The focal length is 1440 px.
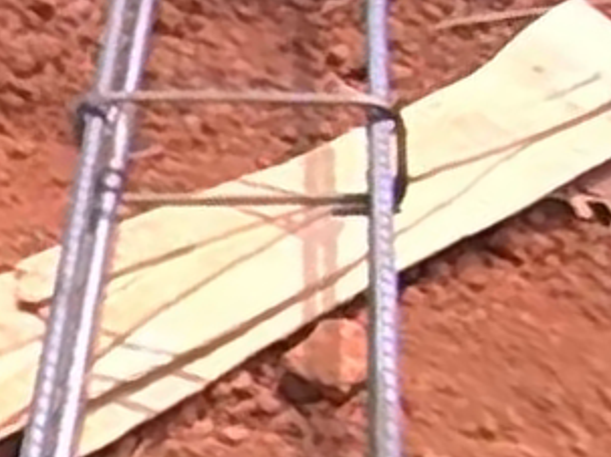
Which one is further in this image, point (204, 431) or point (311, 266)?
point (311, 266)

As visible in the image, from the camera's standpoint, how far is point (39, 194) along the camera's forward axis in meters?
0.923

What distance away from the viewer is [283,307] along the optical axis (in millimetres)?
776

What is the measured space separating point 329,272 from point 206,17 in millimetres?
382

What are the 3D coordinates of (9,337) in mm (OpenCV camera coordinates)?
(-147, 55, 705)

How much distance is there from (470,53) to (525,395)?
43.5 centimetres

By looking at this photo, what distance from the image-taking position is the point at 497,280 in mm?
879

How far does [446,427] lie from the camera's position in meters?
0.722

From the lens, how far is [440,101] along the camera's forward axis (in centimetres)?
99.4

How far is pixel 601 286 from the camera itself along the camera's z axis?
0.895 metres

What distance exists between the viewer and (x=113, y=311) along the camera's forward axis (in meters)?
0.728

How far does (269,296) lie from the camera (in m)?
0.781

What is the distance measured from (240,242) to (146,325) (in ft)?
0.358

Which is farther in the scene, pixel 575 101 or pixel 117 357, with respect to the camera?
pixel 575 101

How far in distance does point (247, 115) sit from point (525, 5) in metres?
0.268

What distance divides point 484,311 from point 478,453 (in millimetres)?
144

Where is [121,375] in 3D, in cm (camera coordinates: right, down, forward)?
(-9.0, 7.2, 70.1)

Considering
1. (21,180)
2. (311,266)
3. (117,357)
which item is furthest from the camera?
(21,180)

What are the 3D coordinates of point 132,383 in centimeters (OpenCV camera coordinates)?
(-8.4, 7.6, 69.9)

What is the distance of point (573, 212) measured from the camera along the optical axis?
94.9 cm

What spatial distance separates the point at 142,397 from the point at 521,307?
25.4cm

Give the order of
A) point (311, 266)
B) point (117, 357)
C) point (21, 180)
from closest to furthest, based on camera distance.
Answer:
1. point (117, 357)
2. point (311, 266)
3. point (21, 180)

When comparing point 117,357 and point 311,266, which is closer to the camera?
point 117,357
